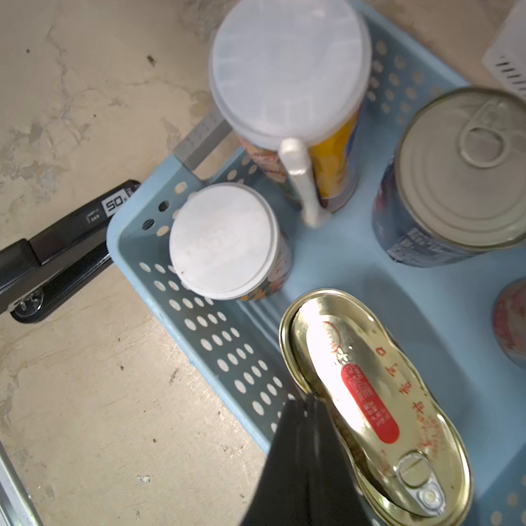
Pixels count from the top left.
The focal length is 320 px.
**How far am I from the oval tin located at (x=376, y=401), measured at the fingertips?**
roughly 11.5 cm

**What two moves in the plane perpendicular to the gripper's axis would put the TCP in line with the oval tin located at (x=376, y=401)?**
4.2 cm to the right, 8.1 cm down

